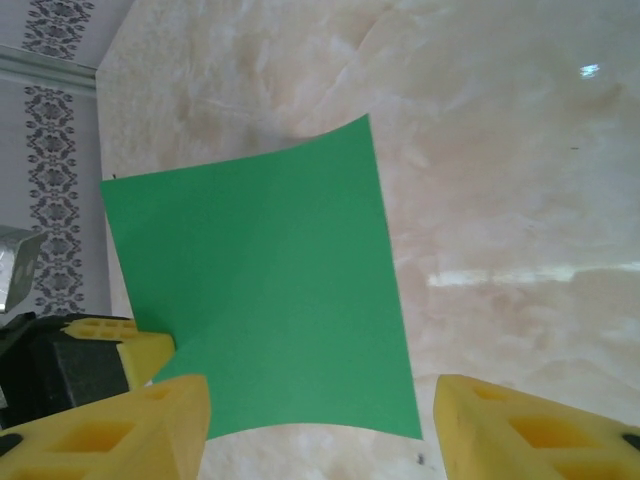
- What is the remaining forward travel for the fingers to reach the green paper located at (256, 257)? Give it in centimeters. Digits only.
= 15.3
- Is the green paper on the gripper's right or left side?
= left
